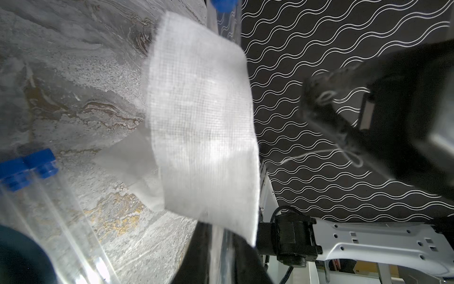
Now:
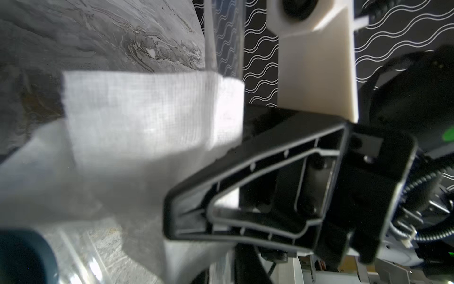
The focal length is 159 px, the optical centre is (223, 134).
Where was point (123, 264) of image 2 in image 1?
[134, 266]
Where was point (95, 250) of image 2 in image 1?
[104, 252]
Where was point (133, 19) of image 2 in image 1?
[141, 10]
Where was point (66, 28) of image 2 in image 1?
[71, 19]
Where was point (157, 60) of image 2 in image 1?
hidden
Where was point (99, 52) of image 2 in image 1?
[105, 45]
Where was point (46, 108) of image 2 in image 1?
[52, 104]
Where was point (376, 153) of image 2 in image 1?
moved
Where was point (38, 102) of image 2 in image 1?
[42, 97]
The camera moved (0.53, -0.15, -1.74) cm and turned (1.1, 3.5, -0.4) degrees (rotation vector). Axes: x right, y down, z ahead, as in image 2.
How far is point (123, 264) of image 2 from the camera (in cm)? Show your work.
Match in image 1: (134, 266)
Lens distortion: small, but non-square pixels can throw off triangulation
Depth by eye: about 18.2 cm
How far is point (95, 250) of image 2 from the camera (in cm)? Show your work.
Match in image 1: (104, 252)
Lens distortion: small, but non-square pixels can throw off triangulation
Depth by eye: about 16.3 cm
